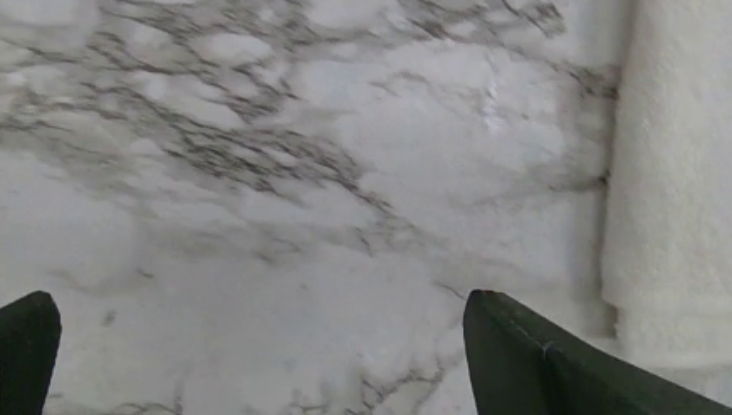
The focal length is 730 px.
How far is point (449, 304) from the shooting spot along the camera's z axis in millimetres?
266

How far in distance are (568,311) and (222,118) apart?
5.69 inches

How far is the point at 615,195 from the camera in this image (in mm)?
269

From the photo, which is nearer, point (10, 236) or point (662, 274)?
point (10, 236)

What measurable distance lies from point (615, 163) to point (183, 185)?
15.2 cm

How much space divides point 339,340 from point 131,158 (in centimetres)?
9.6

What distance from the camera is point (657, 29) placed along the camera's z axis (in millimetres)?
249

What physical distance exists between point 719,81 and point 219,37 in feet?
0.55

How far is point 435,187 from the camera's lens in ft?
0.85

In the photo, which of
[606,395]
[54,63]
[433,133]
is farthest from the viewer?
[433,133]

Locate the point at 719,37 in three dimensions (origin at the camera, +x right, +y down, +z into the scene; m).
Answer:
(0.114, -0.055, 0.248)

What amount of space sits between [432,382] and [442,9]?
0.434 feet

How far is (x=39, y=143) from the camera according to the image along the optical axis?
0.752 feet

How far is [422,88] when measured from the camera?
0.26 m

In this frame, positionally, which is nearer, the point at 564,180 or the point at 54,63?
the point at 54,63

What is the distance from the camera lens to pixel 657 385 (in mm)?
97

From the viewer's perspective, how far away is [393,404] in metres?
0.27

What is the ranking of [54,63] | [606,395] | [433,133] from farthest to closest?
1. [433,133]
2. [54,63]
3. [606,395]

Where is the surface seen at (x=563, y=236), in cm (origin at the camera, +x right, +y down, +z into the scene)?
(7.1, 1.1, 27.3)

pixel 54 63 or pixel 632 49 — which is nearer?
pixel 54 63

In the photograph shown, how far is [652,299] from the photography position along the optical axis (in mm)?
275

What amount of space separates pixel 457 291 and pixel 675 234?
79mm

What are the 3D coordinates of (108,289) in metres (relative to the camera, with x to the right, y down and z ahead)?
(-0.087, 0.028, 0.239)
